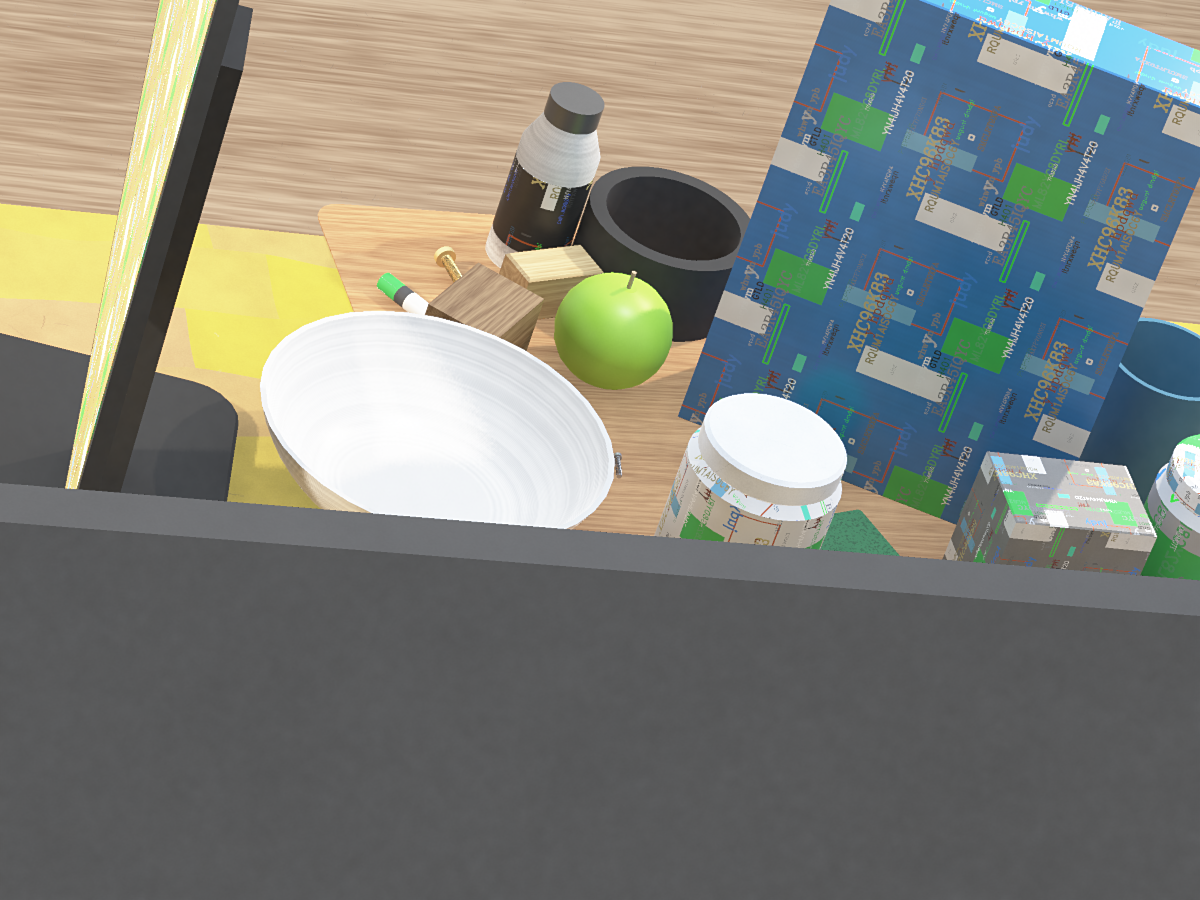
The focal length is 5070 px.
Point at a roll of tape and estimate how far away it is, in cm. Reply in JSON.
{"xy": [666, 239], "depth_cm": 278.8}
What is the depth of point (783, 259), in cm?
260.7
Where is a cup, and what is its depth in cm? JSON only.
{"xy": [1149, 403], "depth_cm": 267.7}
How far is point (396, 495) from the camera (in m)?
2.541
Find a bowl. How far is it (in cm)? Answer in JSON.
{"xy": [432, 423], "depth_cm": 258.9}
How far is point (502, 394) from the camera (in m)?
2.593
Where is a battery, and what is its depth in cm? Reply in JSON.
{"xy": [401, 294], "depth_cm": 267.5}
